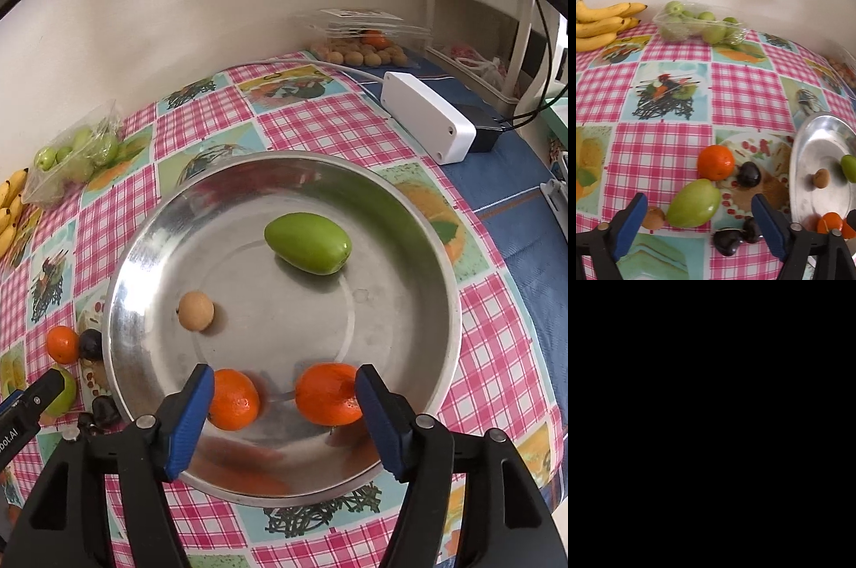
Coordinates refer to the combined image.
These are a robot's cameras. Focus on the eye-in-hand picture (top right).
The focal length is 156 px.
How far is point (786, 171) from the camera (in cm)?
17.5
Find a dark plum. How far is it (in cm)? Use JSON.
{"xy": [749, 173], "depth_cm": 15.2}
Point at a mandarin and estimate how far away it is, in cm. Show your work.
Pixel: (716, 162)
Opposite edges: (696, 163), (735, 163)
Size in the image = 735 - 696 = 39 px
Physical size: about 3.7 cm
Distance from the camera = focal length * physical size / size in the image = 156 * 3.7 / 39 = 14.8 cm
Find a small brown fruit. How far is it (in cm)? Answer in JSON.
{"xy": [653, 218], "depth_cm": 12.9}
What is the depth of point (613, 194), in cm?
15.4
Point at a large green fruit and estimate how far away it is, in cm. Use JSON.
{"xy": [694, 204], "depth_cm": 12.5}
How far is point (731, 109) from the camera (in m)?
0.202
